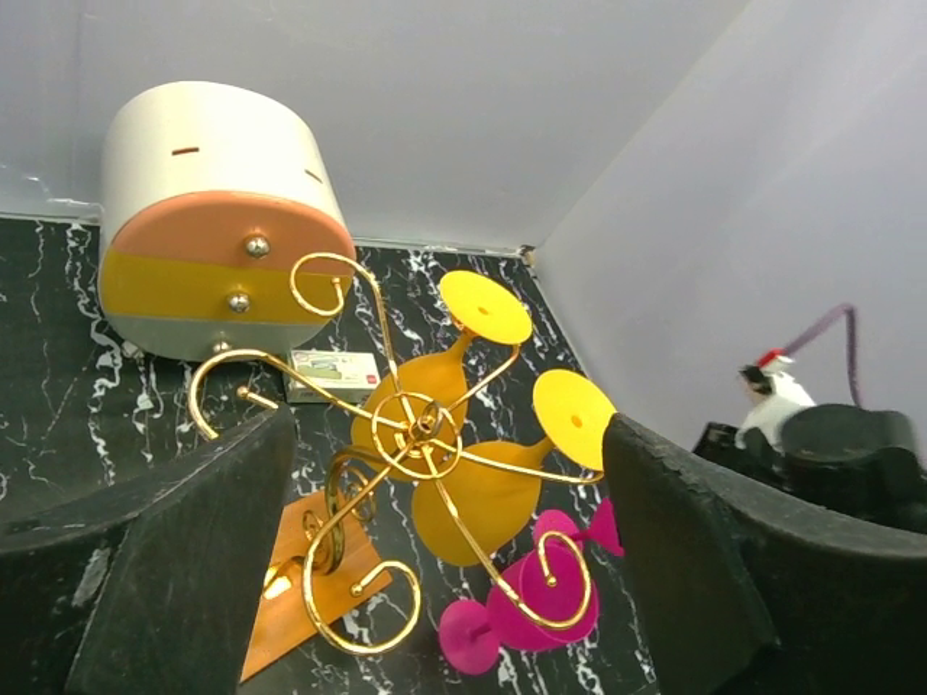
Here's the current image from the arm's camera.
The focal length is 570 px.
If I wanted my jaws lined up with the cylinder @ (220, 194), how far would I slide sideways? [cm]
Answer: left 18.9 cm
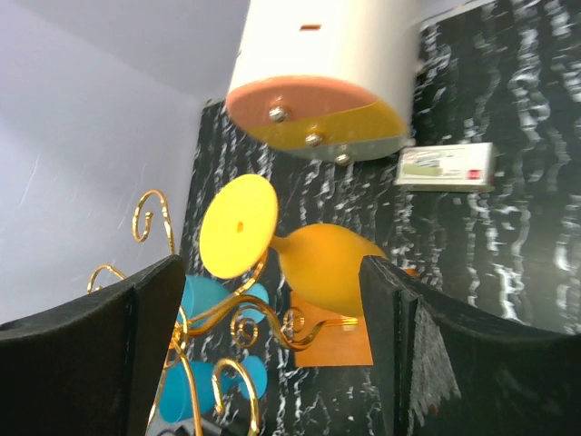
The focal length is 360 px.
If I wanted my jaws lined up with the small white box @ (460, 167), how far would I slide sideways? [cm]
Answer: right 22.4 cm
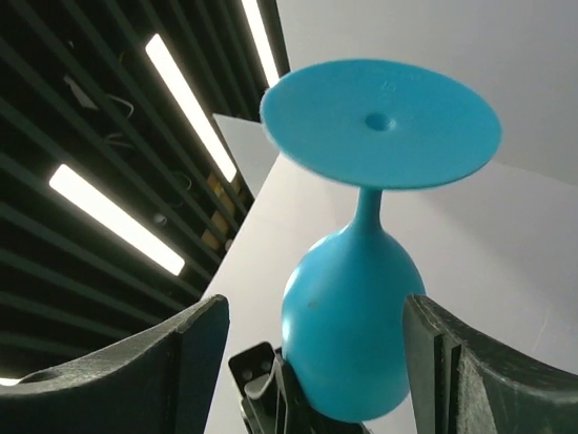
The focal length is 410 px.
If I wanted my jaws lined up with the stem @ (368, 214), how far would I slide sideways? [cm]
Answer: right 2.2 cm
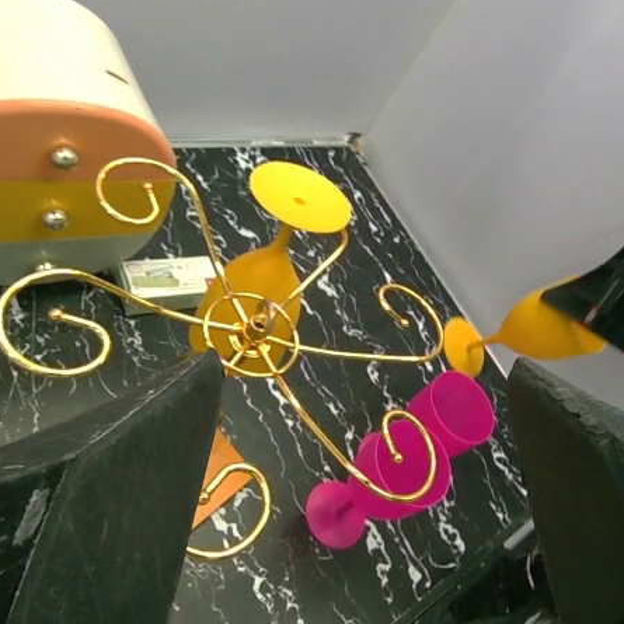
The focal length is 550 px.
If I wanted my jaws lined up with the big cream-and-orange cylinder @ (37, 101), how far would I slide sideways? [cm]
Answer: left 25.5 cm
